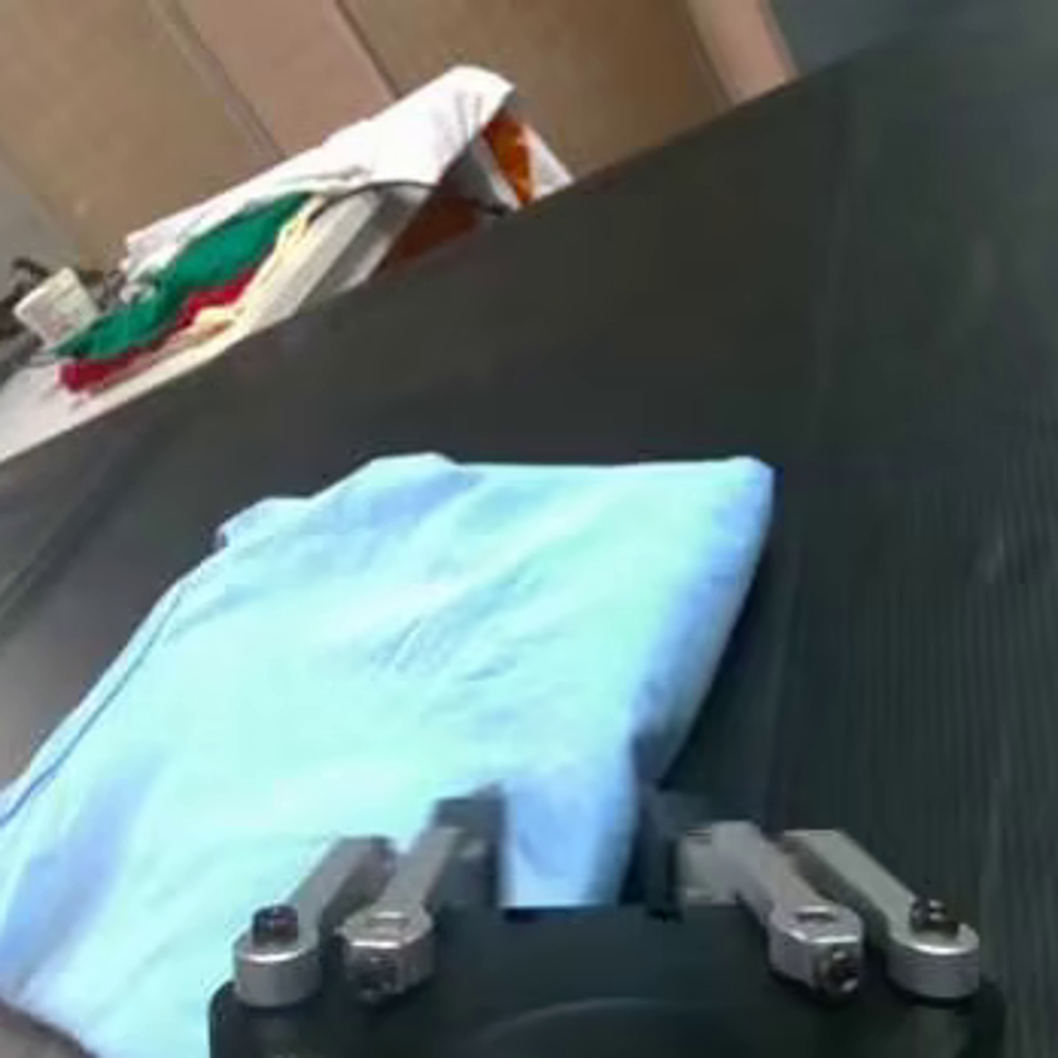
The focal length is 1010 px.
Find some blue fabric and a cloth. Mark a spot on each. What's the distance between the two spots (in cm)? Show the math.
Blue fabric: pixel (445, 627), depth ≈ 29.8 cm
Cloth: pixel (229, 250), depth ≈ 91.3 cm
Difference in the image plane ≈ 39.8 cm
Depth difference = 91.3 - 29.8 = 61.5 cm
Straight-line distance = sqrt(difference in the image plane^2 + depth difference^2) = sqrt(39.8^2 + 61.5^2) = 73.3 cm
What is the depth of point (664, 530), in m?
0.279
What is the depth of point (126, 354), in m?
0.895
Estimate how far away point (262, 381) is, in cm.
66.8
